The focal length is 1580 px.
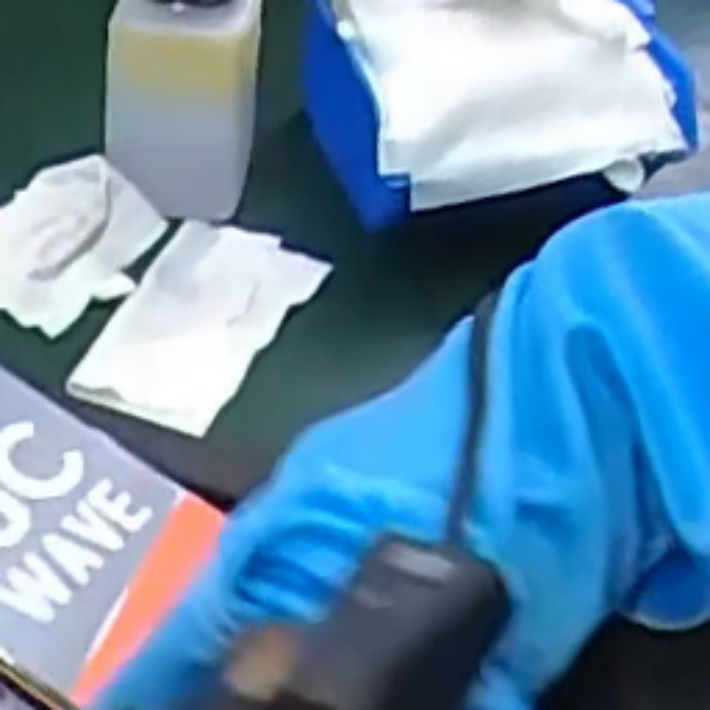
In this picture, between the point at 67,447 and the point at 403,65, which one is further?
the point at 403,65

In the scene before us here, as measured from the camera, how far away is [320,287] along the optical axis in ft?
1.827

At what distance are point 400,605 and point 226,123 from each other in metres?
0.297

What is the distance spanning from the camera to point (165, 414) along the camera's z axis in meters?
0.495

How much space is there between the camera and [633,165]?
0.557 m

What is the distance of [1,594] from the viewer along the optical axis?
392mm

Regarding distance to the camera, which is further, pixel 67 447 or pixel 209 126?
pixel 209 126

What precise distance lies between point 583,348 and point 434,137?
0.194 metres

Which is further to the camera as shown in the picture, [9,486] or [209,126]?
[209,126]

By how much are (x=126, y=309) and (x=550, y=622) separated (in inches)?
8.73

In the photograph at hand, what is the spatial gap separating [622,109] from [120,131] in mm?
176

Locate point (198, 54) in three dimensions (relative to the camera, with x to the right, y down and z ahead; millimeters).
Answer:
(-54, -104, 542)

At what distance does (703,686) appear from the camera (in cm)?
41.1

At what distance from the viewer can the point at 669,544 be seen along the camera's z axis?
1.333 ft

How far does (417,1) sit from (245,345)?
0.136 meters

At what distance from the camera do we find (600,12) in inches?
23.19

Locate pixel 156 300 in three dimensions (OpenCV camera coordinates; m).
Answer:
(-0.068, -0.019, 0.541)

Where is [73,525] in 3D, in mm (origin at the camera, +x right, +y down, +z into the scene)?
(-74, 45, 410)

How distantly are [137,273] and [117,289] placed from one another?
0.050ft

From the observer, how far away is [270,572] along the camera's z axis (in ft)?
1.082

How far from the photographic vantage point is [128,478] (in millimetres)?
424
